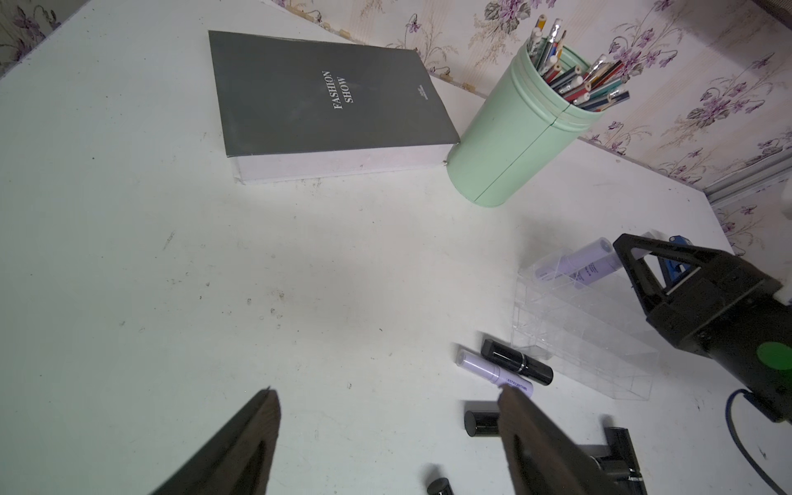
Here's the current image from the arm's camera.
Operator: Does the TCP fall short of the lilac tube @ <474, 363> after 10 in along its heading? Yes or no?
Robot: no
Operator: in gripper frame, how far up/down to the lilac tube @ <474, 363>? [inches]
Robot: 5.4 in down
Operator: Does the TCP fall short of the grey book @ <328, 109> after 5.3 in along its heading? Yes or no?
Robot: yes
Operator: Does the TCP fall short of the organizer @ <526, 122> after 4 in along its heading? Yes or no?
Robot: yes
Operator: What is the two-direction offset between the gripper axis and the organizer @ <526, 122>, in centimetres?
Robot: 13.7 cm to the right, 6.4 cm up
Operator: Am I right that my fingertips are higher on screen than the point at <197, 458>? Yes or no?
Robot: yes
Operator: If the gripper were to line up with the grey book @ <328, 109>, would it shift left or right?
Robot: left
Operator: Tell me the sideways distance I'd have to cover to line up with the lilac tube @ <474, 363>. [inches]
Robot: 3.3 in to the right
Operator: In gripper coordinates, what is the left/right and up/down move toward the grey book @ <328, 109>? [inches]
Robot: 2.8 in to the left, 2.9 in up
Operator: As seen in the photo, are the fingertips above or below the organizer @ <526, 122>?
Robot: below
